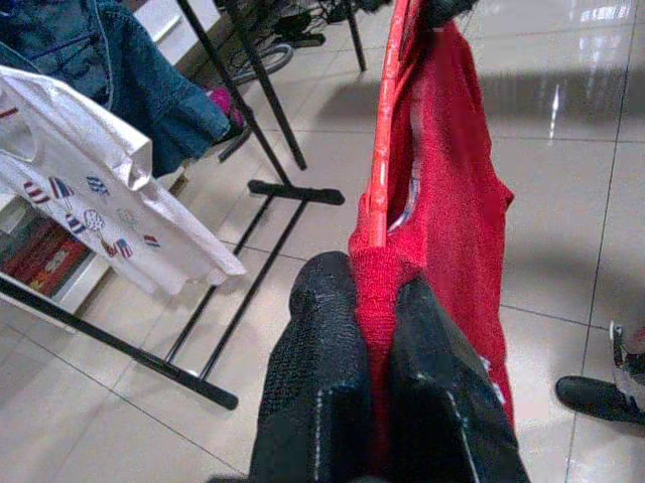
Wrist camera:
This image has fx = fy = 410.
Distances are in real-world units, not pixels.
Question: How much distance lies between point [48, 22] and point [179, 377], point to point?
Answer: Just about 80.1cm.

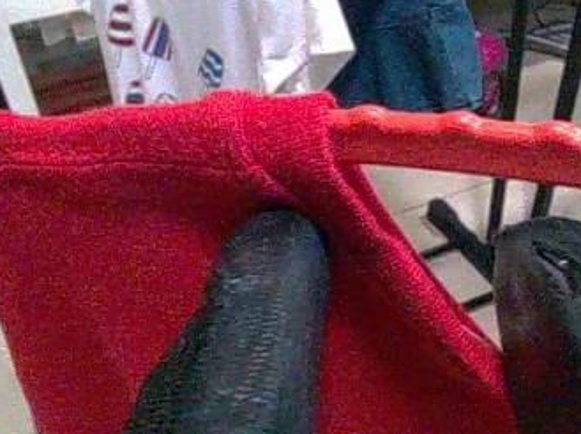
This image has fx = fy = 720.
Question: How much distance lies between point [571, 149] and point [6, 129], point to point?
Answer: Just about 8.0cm.

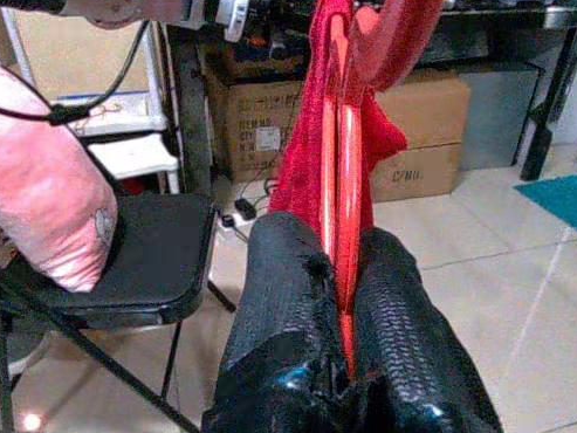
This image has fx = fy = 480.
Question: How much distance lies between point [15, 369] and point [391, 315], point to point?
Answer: Just about 106.1cm.

